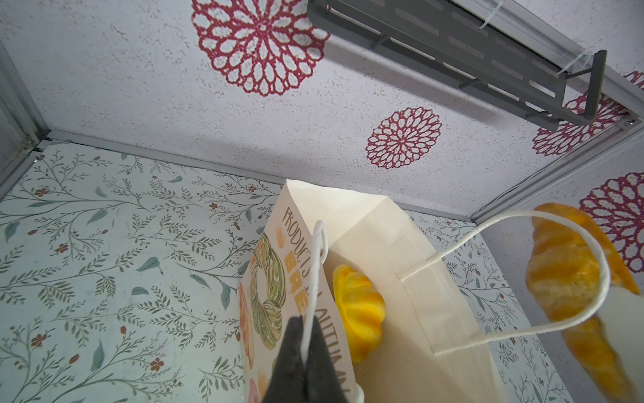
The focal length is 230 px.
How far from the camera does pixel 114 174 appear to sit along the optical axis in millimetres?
422

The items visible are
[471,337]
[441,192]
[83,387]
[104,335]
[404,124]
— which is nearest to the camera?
[471,337]

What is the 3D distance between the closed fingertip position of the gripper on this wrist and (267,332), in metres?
0.16

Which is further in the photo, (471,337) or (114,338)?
(114,338)

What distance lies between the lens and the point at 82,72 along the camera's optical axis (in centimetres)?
37.6

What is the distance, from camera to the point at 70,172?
398mm

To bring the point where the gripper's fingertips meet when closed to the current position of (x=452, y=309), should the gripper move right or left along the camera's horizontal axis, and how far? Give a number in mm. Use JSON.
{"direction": "right", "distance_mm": 131}

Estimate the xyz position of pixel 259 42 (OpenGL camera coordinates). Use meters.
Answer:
(-0.071, 0.238, -0.362)

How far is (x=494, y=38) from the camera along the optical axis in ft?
1.12

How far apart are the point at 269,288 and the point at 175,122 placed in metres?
0.40

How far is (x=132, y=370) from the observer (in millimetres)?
288

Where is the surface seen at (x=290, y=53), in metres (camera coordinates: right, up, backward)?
(-0.021, 0.231, -0.379)

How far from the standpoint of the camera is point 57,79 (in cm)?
38.2

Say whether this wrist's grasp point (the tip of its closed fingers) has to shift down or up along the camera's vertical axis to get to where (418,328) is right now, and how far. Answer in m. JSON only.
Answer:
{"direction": "down", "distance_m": 0.064}

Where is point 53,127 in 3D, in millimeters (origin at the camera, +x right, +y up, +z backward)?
(-500, 137, -448)

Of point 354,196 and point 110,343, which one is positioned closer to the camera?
point 354,196

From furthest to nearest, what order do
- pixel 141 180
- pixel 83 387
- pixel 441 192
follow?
pixel 441 192
pixel 141 180
pixel 83 387

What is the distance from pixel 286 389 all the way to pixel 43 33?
549 millimetres

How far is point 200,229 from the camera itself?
1.381 feet

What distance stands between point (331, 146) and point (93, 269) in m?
0.48

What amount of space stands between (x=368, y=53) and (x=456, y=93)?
0.21 meters

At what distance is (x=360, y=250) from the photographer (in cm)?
25.6

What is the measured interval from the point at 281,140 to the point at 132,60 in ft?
0.93

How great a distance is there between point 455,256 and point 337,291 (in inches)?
21.64

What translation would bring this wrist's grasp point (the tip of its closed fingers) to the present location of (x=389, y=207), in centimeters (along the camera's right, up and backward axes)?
(8.9, 4.4, -13.6)

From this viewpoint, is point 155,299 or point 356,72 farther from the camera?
point 356,72

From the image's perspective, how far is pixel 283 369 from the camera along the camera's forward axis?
0.219ft
